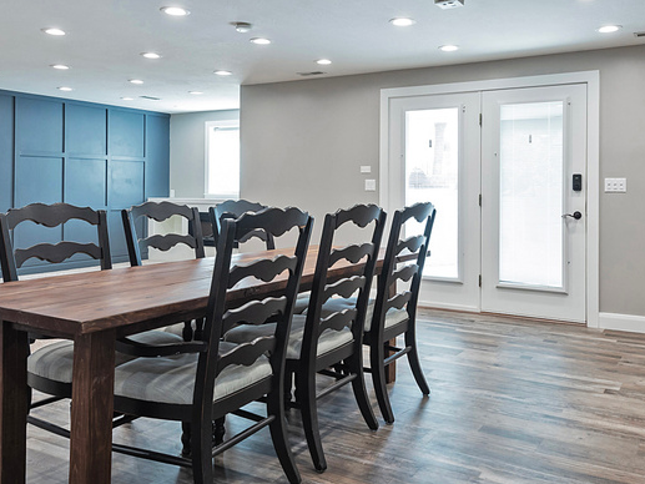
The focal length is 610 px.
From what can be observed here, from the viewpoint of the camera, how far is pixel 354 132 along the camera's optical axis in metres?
5.86

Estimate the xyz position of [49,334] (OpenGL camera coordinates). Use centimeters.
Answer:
(-81, -27, -200)

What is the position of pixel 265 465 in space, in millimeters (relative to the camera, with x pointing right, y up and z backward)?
(-209, -875, -2509)

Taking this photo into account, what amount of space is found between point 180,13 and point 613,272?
3.66 m

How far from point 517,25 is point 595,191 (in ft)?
4.97

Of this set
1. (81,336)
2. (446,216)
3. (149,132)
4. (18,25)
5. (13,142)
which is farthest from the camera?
(149,132)

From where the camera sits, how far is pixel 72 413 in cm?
189

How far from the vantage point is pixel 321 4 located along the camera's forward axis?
3.61m

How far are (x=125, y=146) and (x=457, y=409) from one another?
7.32 m

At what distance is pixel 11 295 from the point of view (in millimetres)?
2183

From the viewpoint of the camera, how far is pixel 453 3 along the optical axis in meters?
3.31

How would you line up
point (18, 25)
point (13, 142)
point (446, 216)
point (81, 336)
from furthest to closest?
point (13, 142) > point (446, 216) > point (18, 25) > point (81, 336)

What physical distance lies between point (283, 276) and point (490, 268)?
3.02m

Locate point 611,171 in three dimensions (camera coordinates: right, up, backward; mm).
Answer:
(2275, 554, -4484)

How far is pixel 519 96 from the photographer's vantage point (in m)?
4.84

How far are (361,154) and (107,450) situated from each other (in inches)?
168

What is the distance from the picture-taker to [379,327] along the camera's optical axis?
2.81 m

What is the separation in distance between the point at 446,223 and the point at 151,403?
151 inches

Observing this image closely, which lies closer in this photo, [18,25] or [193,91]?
[18,25]

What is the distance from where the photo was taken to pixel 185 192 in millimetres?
9495

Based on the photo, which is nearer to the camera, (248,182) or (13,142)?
(248,182)

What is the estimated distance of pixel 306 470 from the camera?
2440 millimetres

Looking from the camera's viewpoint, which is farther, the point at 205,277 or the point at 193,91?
the point at 193,91
